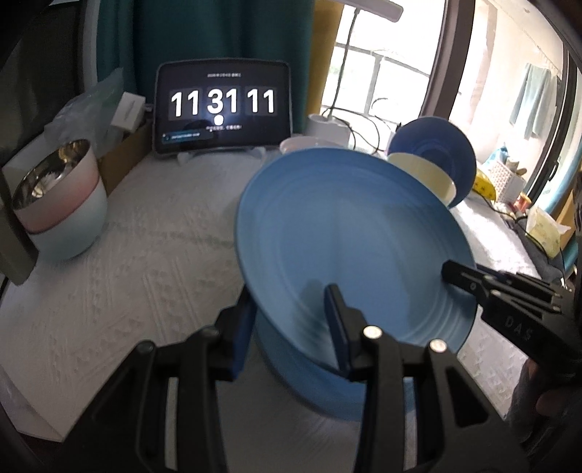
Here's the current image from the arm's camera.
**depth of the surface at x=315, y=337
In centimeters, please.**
10.4 cm.

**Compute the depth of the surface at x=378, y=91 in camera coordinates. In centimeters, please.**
158.4 cm.

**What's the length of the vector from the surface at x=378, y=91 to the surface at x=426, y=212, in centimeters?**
201.5 cm.

